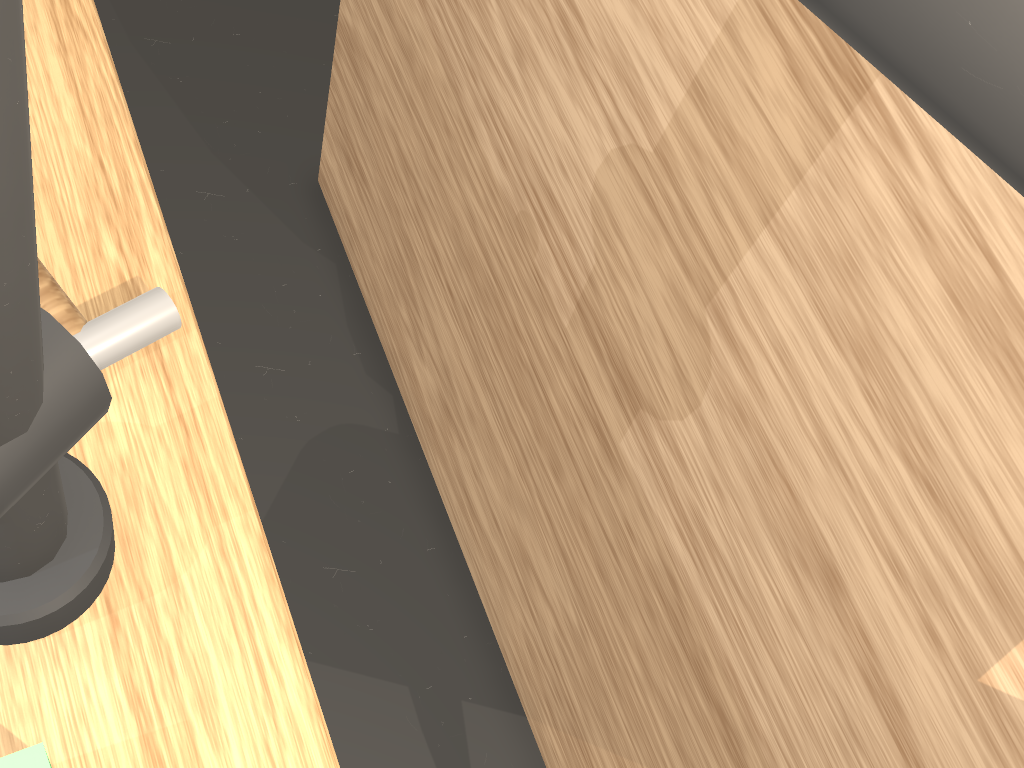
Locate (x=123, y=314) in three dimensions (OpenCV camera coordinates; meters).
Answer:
(-0.216, -0.039, 0.725)

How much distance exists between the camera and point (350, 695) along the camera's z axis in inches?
51.47

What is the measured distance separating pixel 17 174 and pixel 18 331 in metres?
0.09

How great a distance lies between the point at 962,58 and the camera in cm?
17.7

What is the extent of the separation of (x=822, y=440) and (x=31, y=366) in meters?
0.43

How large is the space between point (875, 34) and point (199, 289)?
1.39 meters

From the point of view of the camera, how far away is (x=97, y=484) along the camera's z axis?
26.19 inches

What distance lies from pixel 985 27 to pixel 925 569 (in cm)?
54.1

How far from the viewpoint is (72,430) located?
548 millimetres

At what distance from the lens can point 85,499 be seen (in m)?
0.66

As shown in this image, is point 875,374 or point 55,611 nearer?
point 55,611

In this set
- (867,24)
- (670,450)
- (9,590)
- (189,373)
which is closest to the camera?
(867,24)

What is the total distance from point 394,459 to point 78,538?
80.9 cm

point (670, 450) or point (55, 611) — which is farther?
point (670, 450)

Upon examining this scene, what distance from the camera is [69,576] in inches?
25.05

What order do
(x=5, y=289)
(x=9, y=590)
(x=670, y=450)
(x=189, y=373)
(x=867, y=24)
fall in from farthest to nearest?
(x=670, y=450) > (x=189, y=373) > (x=9, y=590) > (x=5, y=289) > (x=867, y=24)

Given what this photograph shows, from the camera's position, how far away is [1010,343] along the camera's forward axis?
0.58 metres

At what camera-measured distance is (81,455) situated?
0.71m

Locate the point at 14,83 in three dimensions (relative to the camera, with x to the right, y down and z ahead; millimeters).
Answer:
(-135, -81, 354)

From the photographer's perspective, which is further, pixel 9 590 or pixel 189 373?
pixel 189 373

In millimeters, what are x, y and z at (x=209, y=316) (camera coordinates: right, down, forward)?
(-347, -77, 1495)

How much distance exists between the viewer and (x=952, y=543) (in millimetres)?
646

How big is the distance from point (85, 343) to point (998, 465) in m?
0.47
